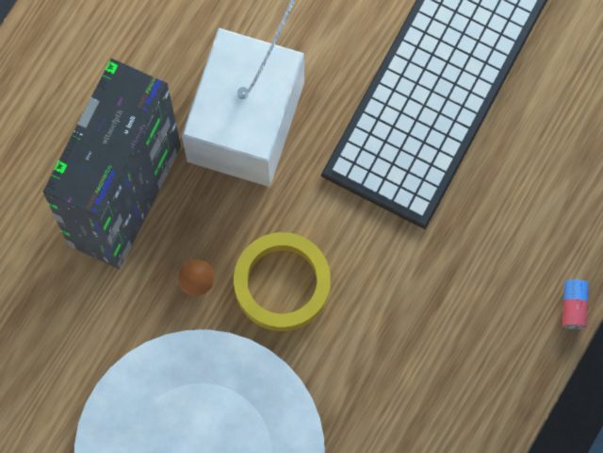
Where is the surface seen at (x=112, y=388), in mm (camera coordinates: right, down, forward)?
(-203, 174, 2314)

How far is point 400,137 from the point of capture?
2.376 metres

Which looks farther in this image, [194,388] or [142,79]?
[194,388]

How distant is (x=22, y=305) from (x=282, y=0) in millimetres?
451

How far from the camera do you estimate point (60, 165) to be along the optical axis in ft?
7.049

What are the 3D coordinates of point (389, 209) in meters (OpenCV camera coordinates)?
(0.097, -0.018, 2.365)

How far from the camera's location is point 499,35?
240.8 centimetres

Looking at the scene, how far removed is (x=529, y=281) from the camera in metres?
2.353

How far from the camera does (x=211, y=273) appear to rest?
232.7 centimetres

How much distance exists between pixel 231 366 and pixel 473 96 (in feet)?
1.320

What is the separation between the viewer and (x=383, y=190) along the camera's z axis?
2.362 m

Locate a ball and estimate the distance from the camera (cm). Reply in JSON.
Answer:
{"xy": [196, 277], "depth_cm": 231.6}

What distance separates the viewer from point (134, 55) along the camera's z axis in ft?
7.938

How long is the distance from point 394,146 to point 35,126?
1.313 ft

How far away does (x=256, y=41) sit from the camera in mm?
2310

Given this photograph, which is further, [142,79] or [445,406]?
[445,406]

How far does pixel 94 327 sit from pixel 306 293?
0.234m
